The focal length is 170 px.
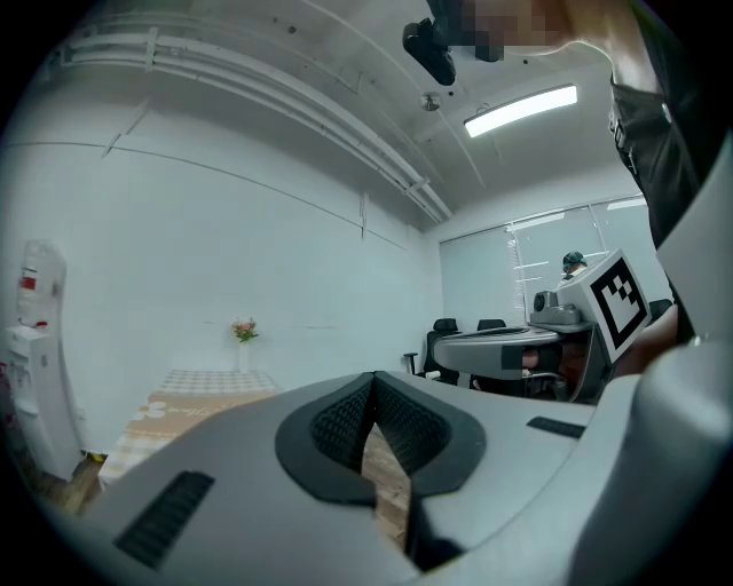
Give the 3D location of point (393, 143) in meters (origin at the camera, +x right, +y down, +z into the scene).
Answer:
(0.356, -1.963, 1.903)

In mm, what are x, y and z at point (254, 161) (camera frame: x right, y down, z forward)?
(-889, -1023, 1053)

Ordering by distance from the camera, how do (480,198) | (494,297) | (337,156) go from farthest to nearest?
(480,198) → (494,297) → (337,156)

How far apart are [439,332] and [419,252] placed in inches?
47.63

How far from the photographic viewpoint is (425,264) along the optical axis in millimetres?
2587

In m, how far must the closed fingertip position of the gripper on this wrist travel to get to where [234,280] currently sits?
1.20

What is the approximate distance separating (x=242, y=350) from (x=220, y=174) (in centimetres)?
122.6

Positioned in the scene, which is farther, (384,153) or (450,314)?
(450,314)

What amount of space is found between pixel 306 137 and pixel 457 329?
279.2 centimetres

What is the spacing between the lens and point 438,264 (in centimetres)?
243.8

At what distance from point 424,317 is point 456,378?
3.145 ft

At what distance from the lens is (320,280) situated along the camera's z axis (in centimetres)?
138.3

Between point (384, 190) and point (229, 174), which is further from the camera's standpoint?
point (384, 190)

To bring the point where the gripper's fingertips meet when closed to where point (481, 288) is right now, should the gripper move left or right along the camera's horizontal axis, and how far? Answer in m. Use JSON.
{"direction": "right", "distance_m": 1.442}

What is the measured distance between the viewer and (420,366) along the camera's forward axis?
2227 millimetres

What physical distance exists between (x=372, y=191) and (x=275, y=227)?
52.68 inches

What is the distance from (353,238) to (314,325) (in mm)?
914

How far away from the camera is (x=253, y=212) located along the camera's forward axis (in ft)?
3.47

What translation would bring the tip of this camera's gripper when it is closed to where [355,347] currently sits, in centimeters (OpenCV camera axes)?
(-11.0, 47.2, 143.8)

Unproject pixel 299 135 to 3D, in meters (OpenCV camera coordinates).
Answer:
(-0.679, -1.567, 1.346)

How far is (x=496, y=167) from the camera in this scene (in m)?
1.84

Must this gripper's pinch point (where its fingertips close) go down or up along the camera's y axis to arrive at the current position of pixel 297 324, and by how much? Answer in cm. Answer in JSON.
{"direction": "down", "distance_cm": 19.9}

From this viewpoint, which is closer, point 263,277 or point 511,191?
point 263,277

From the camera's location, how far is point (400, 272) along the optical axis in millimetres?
2130

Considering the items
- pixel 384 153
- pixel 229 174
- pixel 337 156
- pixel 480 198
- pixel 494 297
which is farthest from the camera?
pixel 480 198

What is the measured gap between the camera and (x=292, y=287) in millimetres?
1223

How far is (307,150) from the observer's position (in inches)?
55.11
